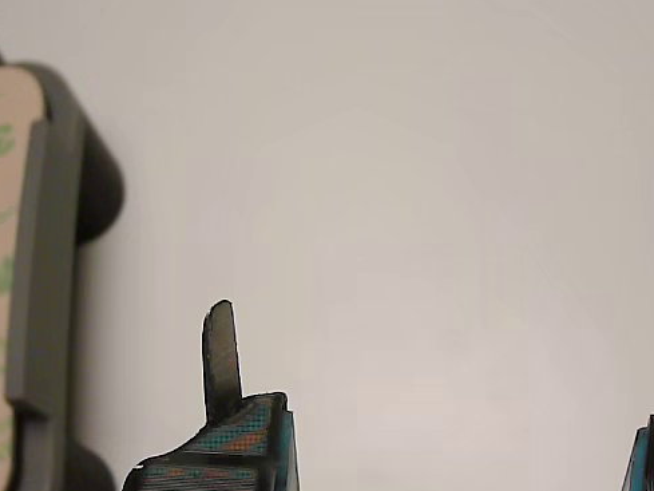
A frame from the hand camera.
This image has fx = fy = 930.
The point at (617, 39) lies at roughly 32.4 centimetres from the camera.
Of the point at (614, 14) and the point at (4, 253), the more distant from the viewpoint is the point at (614, 14).
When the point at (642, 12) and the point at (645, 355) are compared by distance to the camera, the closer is the point at (645, 355).
